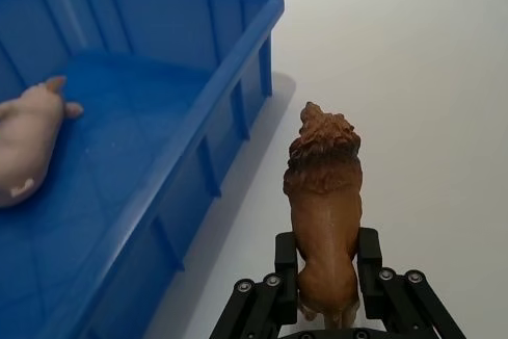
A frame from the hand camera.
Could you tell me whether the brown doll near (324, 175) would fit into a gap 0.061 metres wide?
Yes.
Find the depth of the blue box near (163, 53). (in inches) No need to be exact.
12 inches.
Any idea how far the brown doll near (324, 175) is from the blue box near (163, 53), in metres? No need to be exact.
0.21 metres.
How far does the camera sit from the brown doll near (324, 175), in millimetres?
160 millimetres.
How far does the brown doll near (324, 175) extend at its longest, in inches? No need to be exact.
3 inches.
